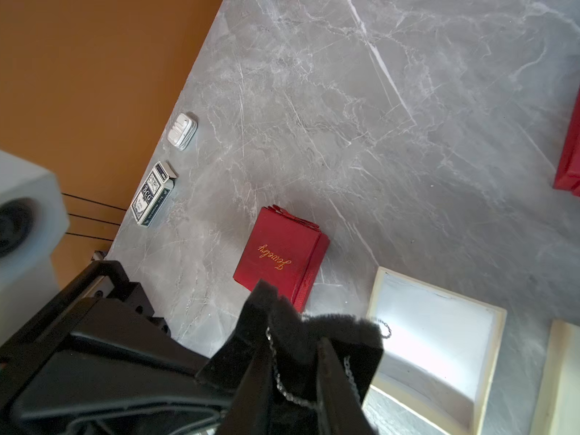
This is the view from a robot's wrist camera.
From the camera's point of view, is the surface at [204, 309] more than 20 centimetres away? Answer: Yes.
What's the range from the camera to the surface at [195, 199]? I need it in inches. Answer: 16.3 inches.
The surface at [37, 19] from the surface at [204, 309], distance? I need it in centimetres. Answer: 50.5 centimetres.
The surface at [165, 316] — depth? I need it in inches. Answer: 15.1 inches.
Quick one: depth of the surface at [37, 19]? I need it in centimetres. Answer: 39.2 centimetres.
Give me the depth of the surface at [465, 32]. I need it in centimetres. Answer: 24.3 centimetres.
